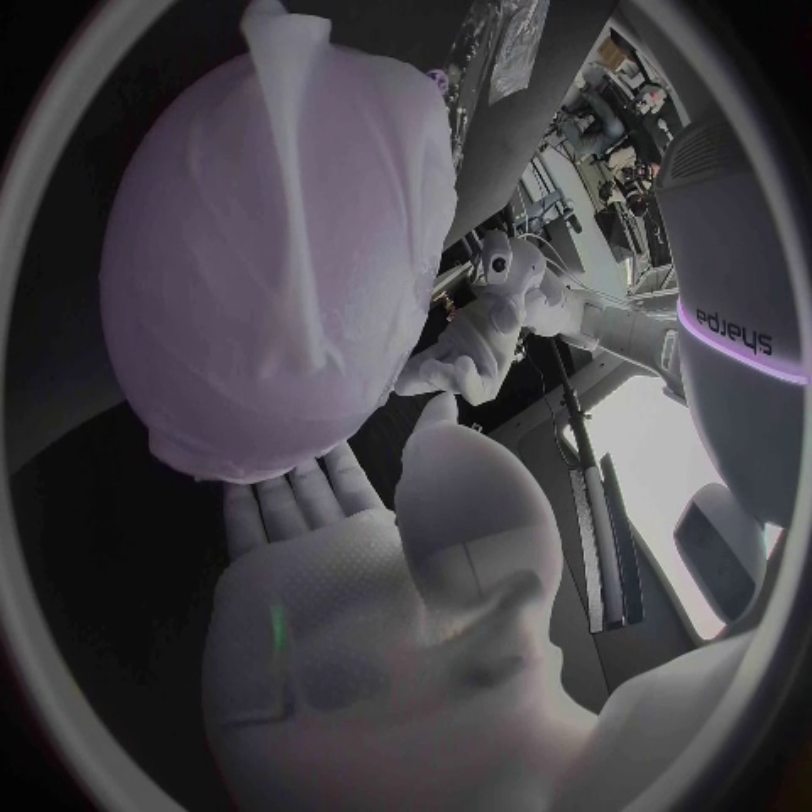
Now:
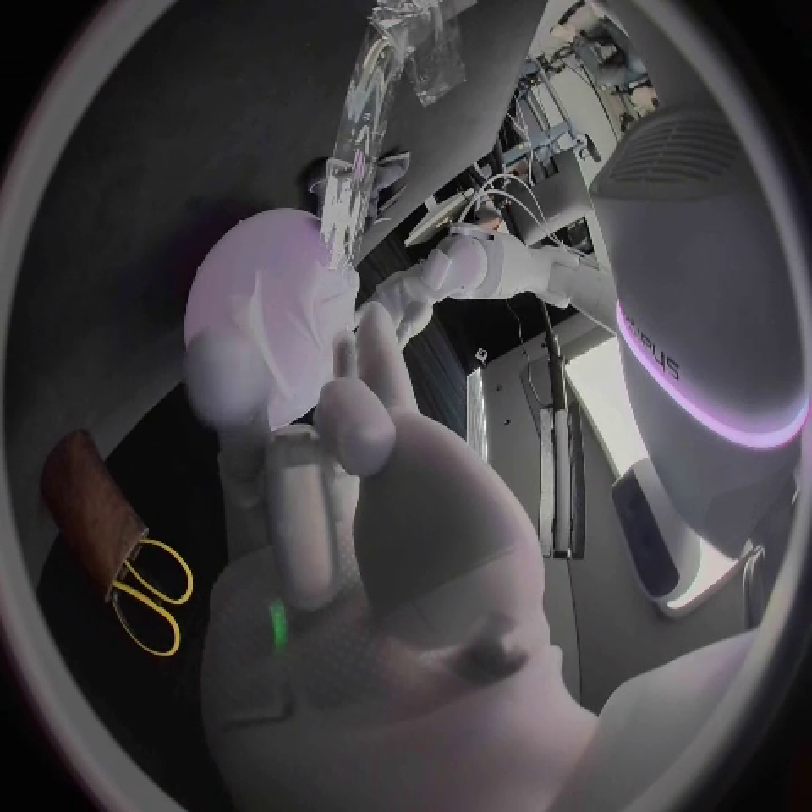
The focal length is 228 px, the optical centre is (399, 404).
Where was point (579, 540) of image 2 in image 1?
[634, 603]
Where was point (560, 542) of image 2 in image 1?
[613, 610]
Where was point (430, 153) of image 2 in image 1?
[469, 176]
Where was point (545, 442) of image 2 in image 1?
[580, 504]
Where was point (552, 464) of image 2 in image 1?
[591, 527]
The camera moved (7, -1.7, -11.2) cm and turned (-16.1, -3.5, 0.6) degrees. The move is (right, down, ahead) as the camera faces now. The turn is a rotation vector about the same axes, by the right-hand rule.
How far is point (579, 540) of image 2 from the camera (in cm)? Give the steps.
Match in image 1: (634, 603)
Lens distortion: too large to triangulate
Depth by eye ≈ 40.8 cm
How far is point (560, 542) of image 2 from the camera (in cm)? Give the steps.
Match in image 1: (613, 610)
Lens distortion: too large to triangulate
Depth by eye ≈ 44.0 cm
